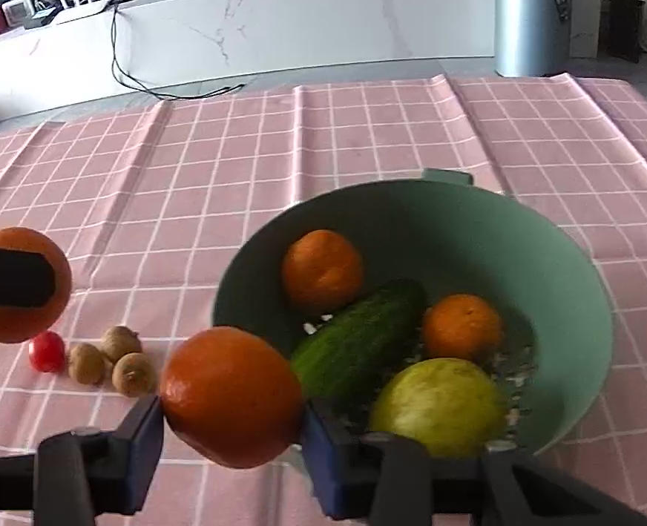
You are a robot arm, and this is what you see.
Please estimate how far the counter near 392,135 lies from the green bowl near 577,261. [centimetres] around 30.1 cm
Camera-to-surface at 214,235 range, in centimetres? around 43.6 cm
Compare the depth of the surface at 331,43 and the green bowl near 577,261; which is closer to the camera? the green bowl near 577,261
